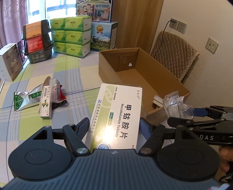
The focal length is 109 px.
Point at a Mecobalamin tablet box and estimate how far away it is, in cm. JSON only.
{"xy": [118, 115], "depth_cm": 14.9}
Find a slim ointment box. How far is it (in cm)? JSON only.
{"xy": [45, 103], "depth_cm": 32.9}
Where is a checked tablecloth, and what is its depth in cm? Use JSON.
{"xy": [75, 76], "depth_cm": 49.7}
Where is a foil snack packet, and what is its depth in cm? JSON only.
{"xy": [22, 101], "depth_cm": 31.7}
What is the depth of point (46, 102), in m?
0.331
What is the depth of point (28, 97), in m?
0.327
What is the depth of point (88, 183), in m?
0.035
